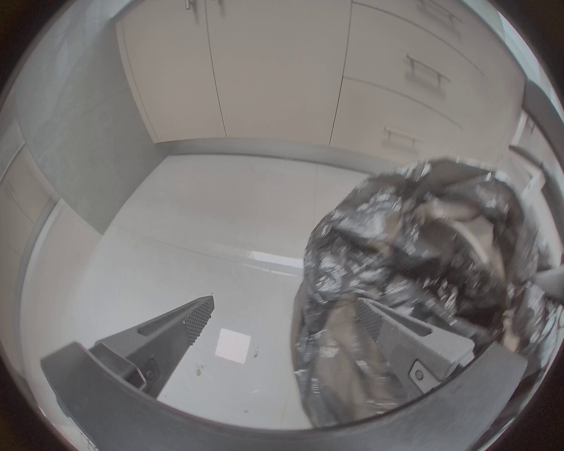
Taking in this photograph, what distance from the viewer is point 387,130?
35.8 cm

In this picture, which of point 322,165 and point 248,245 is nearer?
point 248,245

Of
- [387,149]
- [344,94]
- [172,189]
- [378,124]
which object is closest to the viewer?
[344,94]

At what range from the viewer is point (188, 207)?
460 millimetres

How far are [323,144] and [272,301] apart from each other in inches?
19.74

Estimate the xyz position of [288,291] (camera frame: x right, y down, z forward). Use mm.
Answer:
(14, 150, 326)

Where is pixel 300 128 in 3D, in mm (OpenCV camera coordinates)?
(62, -315, 440)

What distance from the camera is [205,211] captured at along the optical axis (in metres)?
0.449

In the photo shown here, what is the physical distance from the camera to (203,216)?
0.440 m

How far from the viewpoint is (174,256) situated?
0.361m

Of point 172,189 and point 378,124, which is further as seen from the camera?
point 172,189

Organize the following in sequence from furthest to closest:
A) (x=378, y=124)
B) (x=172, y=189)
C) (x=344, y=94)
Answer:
(x=172, y=189)
(x=378, y=124)
(x=344, y=94)

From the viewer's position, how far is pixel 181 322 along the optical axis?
0.057 meters

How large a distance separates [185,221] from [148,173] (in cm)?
44.5

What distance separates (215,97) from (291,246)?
20.83 inches

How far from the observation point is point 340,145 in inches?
18.07

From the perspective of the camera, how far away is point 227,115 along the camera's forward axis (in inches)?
17.04

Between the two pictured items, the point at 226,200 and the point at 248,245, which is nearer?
the point at 248,245

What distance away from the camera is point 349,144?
44.8 centimetres

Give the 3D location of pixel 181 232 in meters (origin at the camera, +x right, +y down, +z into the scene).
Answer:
(-0.303, 0.020, 0.405)

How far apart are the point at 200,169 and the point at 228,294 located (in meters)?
0.524

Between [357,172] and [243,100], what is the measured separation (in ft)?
1.667

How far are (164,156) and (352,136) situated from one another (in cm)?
87.9
